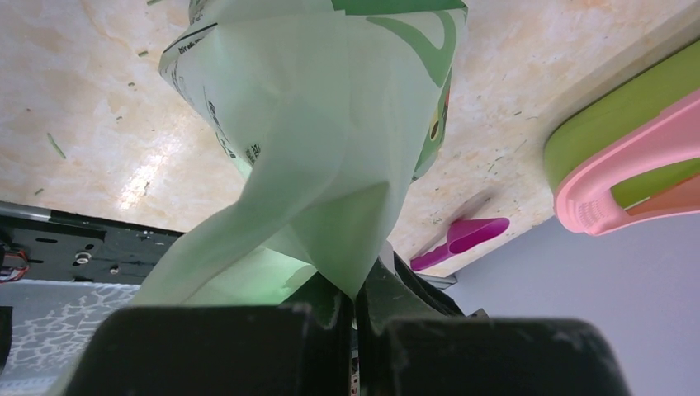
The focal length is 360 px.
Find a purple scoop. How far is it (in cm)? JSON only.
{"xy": [470, 233], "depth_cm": 58.3}
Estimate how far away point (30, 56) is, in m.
0.22
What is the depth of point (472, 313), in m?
0.93
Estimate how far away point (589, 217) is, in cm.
52.4
